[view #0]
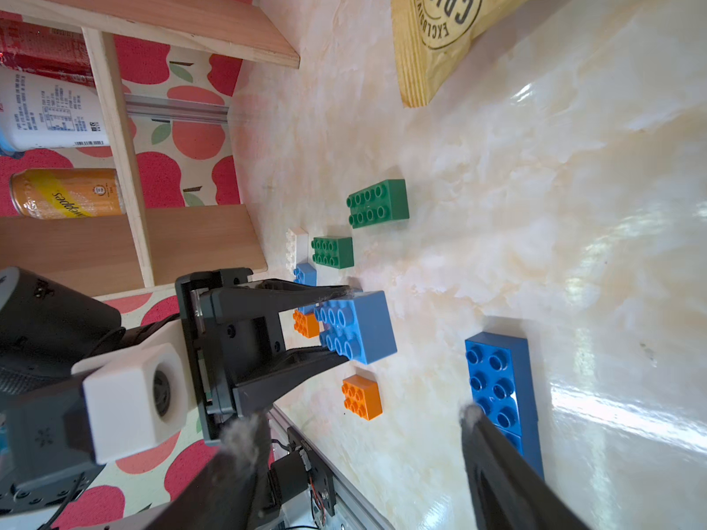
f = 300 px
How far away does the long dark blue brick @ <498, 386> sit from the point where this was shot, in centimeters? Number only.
17.2
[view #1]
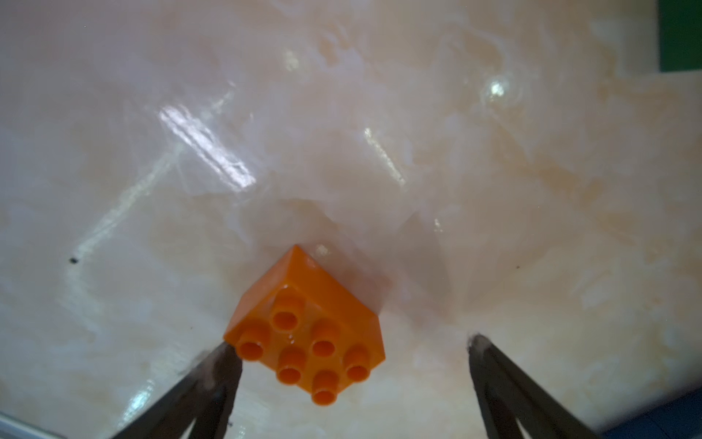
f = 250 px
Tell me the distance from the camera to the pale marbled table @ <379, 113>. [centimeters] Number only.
7.6
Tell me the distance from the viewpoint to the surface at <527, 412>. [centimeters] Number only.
6.8
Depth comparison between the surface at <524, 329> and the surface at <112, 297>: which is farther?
surface at <524, 329>
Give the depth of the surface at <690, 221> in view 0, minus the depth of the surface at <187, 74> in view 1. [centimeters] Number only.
4.5
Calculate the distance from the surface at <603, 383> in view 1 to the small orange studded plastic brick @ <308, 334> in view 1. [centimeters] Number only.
17.1
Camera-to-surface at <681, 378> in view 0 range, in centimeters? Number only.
12.3
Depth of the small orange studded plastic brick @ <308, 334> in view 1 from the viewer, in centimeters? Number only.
8.2
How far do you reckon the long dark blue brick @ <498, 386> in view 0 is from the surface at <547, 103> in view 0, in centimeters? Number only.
14.7
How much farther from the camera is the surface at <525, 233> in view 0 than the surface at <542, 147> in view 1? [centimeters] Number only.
8.5
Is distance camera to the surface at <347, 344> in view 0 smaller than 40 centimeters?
yes
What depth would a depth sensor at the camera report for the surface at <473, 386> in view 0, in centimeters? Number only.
18.8
